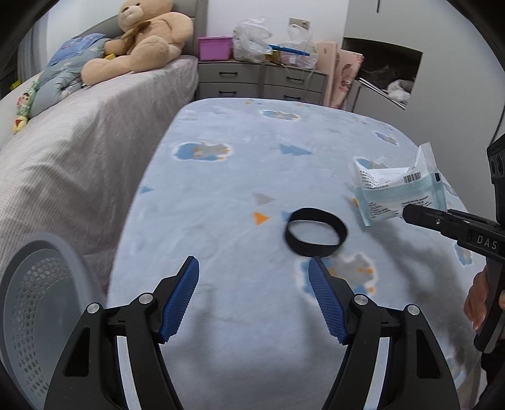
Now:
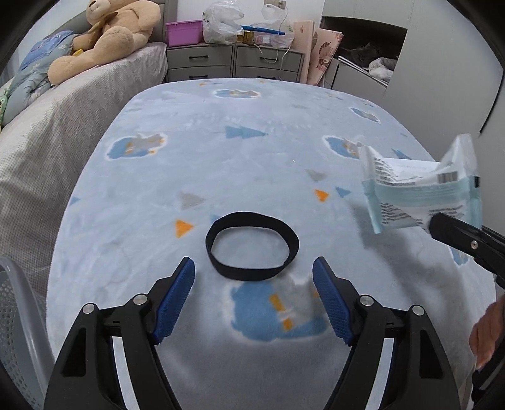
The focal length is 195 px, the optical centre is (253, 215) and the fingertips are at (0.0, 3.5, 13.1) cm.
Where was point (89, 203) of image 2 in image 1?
[165, 193]
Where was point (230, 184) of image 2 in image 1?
[292, 189]
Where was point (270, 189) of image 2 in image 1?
[321, 195]
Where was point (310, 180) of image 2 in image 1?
[348, 191]
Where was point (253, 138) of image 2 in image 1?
[302, 156]
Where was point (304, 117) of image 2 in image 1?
[339, 140]
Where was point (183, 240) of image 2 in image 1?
[262, 227]
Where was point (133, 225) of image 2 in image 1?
[216, 214]
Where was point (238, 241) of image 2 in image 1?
[304, 229]
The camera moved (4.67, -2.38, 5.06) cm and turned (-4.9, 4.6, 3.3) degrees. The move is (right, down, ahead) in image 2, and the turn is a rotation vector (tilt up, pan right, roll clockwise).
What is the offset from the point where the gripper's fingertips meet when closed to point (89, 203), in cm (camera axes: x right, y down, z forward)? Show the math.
Match in image 1: (165, 193)
Lens distortion: too large to triangulate
Depth by eye ~ 14.5 cm
Right of the camera ~ -16.8 cm
Down from the camera ~ -1.2 cm
From the fingertips = (right, down, depth) - fingertips = (-16.8, -1.2, 14.5) - (0.0, 3.5, 13.1) = (-16.8, -4.7, 1.4) cm
Between the fingers? no
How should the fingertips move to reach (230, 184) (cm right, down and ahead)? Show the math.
Match in image 1: (292, 189)
Lens distortion: small
With the camera's turn undone = (292, 189) rotated by (4.9, -4.6, -3.3) degrees = (274, 170)
Shift in x = 274 - 230 = 44 px
Pixels from centre = 274 - 253 = 21 px
Depth = (focal length * move right - pixels from centre * move ahead) / shift = (195 * 4.67 - 21 * 5.06) / 44 = (910.65 - 106.26) / 44 = 804.39 / 44 = 18.3 cm
Right of the camera = (x - centre x) * depth / focal length = (230 - 253) * 18.3 / 195 = -2.2 cm
Down from the camera = (y - centre y) * depth / focal length = (184 - 215) * 18.3 / 195 = -2.9 cm
From the fingertips = (right, down, depth) - fingertips = (-2.2, -2.9, 18.3) - (0.0, 3.5, 13.1) = (-2.2, -6.4, 5.2) cm
Between the fingers? no
